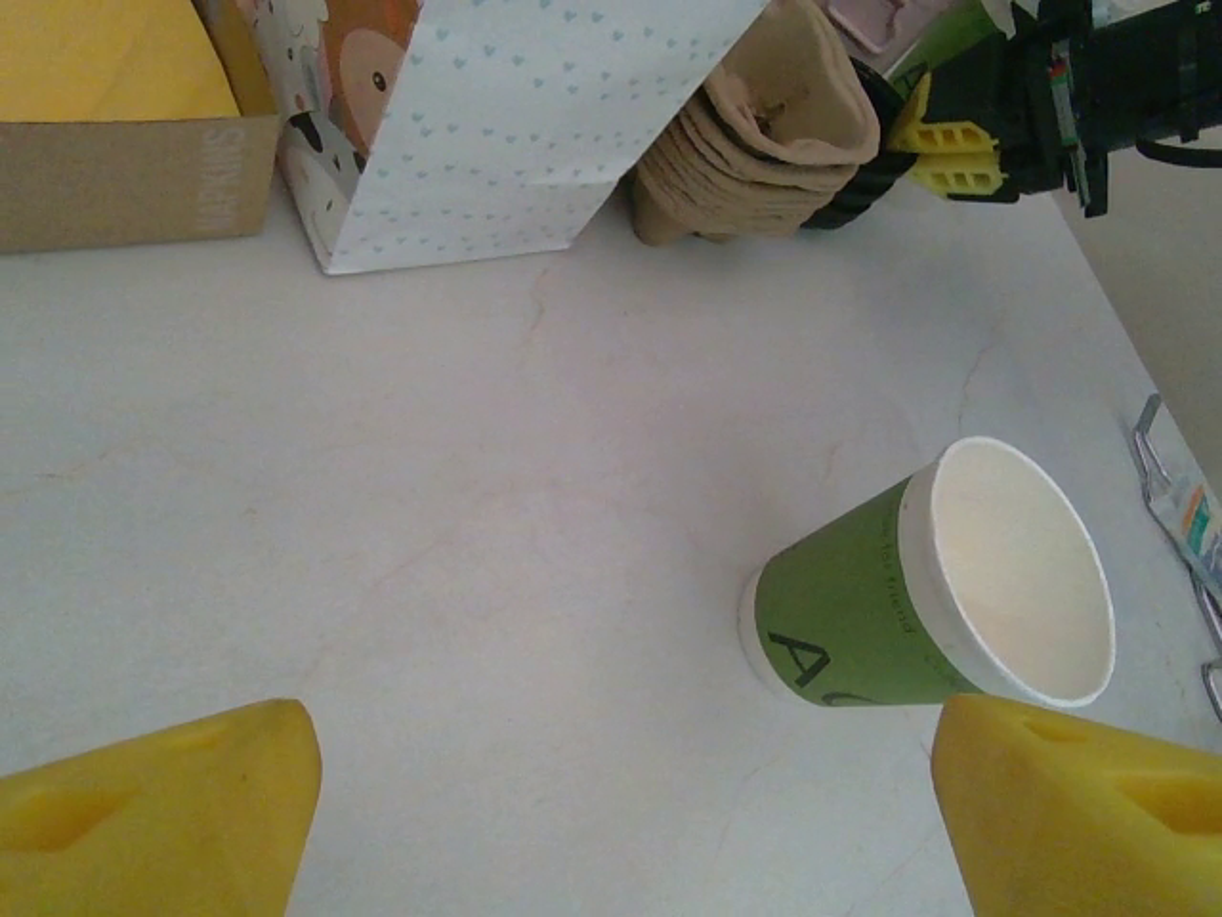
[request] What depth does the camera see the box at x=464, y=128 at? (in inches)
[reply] Around 9.0 in.
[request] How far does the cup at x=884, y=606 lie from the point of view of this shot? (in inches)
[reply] Around 9.2 in.
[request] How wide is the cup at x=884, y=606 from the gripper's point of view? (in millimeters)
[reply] Around 78 mm.
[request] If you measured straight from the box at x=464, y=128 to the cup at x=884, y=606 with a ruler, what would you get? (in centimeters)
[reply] Around 19.7 cm.
